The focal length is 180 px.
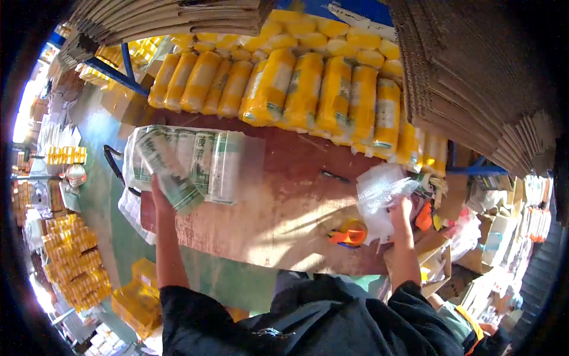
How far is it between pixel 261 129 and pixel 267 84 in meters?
0.256

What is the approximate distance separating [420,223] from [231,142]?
3.050 feet

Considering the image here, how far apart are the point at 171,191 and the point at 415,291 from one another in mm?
645

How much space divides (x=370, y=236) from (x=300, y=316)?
0.524m

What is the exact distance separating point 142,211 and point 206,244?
40.5 centimetres

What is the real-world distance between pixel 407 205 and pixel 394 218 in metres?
0.059

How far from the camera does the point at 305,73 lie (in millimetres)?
479

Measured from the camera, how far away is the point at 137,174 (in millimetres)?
553

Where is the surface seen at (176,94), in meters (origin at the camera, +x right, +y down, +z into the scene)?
(-0.433, -0.329, 0.542)

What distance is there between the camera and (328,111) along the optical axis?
0.483 metres

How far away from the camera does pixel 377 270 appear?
0.774 m

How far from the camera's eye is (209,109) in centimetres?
64.9

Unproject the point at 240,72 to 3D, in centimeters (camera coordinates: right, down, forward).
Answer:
(-19.8, -42.8, 62.0)

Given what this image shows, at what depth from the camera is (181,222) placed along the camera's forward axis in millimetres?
727

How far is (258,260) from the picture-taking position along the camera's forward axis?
739 mm

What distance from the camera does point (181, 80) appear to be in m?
0.535

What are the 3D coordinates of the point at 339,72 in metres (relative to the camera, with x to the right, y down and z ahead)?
(0.152, -0.329, 0.472)

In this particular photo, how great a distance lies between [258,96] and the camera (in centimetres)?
48.6
